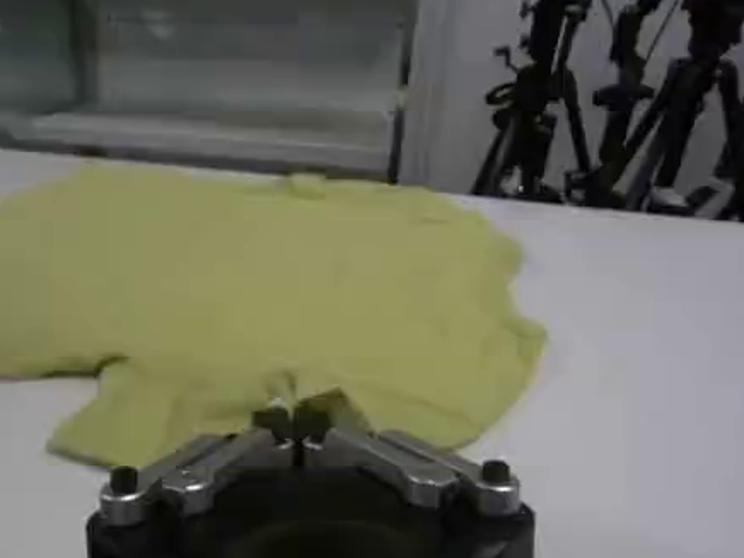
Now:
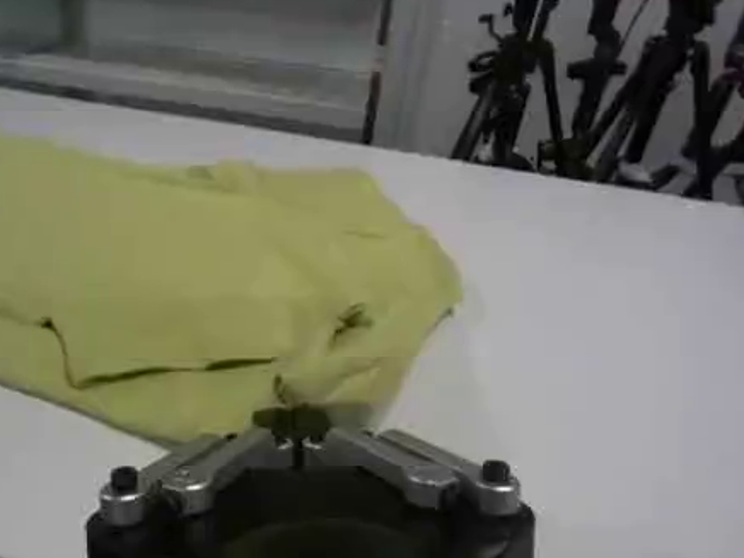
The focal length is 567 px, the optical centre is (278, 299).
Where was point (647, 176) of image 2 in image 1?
[682, 201]
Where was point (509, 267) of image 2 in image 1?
[591, 313]
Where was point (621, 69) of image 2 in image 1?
[648, 93]
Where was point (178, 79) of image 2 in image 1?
[195, 131]
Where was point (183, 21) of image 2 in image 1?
[195, 74]
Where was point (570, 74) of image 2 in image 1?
[595, 101]
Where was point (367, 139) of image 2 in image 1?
[393, 178]
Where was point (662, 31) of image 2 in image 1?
[686, 53]
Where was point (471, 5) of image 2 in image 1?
[485, 40]
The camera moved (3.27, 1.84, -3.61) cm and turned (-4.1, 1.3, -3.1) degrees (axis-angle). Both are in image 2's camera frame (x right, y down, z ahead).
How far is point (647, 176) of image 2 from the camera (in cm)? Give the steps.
In image 1: (682, 201)
Lens distortion: small
Corrected for the turn = (682, 201) rotated by (4.1, -1.3, 3.1) degrees = (674, 182)
Parallax in x = 674 - 647 = 27 px
Pixels from centre = 674 - 278 = 396 px
Depth = (focal length * move right - pixels from centre * move ahead) / parallax = (567 * 3.27 - 396 * (-3.61)) / 27 = (1854.09 - (-1429.56)) / 27 = 3283.65 / 27 = 121.6 cm
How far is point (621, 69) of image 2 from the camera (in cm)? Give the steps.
In image 1: (648, 93)
Lens distortion: small
Corrected for the turn = (648, 93) rotated by (4.1, -1.3, 3.1) degrees = (652, 70)
Parallax in x = 652 - 621 = 31 px
Pixels from centre = 652 - 278 = 374 px
Depth = (focal length * move right - pixels from centre * move ahead) / parallax = (567 * 3.27 - 374 * (-3.61)) / 31 = (1854.09 - (-1350.14)) / 31 = 3204.23 / 31 = 103.4 cm
